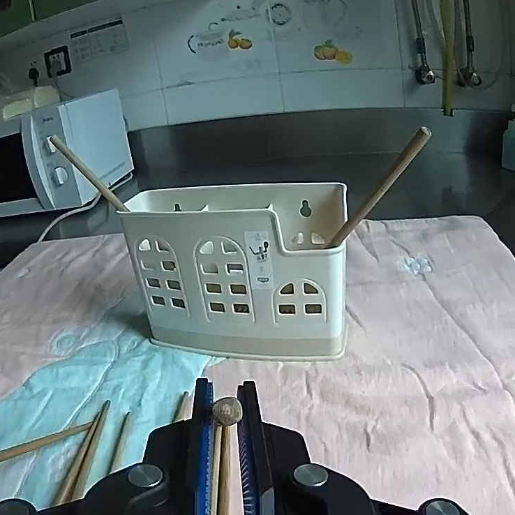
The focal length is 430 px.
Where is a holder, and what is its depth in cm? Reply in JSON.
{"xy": [242, 263], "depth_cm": 34.5}
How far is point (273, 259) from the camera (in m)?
0.336
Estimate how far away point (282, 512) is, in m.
0.072
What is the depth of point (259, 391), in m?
0.350
